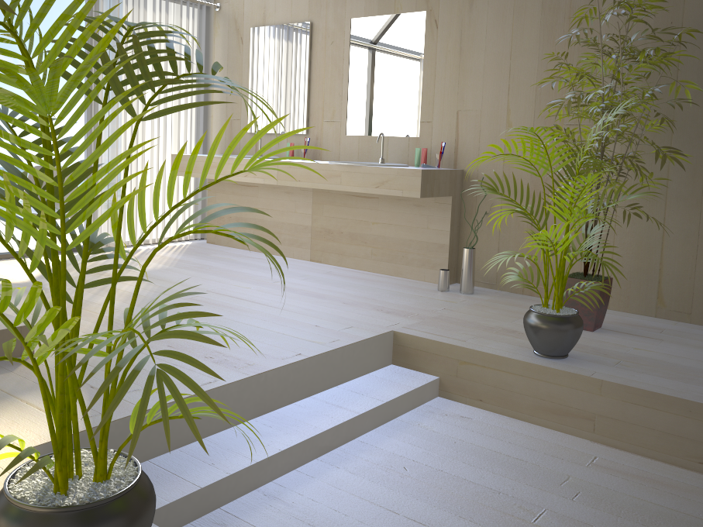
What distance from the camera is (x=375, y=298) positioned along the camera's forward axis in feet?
13.5

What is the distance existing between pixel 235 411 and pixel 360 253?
100 inches

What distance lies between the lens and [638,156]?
11.5ft

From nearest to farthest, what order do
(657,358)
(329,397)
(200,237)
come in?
(329,397) < (657,358) < (200,237)

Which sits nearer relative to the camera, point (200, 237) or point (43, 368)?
point (43, 368)

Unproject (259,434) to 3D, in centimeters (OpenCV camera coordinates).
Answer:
(-34, 62, 255)

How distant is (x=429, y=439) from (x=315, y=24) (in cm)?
357

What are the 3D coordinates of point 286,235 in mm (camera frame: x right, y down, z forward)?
(-517, -226, 5440)

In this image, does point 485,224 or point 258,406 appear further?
point 485,224

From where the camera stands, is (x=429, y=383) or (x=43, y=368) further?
(x=429, y=383)

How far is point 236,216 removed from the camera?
577 cm

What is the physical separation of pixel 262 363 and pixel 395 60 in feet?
9.22

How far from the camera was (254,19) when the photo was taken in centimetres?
559

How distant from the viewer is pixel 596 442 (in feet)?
9.33

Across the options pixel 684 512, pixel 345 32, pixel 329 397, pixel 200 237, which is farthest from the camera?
pixel 200 237

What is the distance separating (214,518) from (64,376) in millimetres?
1014

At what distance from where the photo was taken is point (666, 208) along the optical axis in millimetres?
3835

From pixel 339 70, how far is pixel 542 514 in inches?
146

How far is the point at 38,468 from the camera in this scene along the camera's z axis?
1.17 metres

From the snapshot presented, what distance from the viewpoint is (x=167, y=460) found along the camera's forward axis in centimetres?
231

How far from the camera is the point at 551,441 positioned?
284 cm

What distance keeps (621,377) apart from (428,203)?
6.77ft

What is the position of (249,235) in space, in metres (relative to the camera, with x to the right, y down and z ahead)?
(-0.19, -0.05, 1.26)
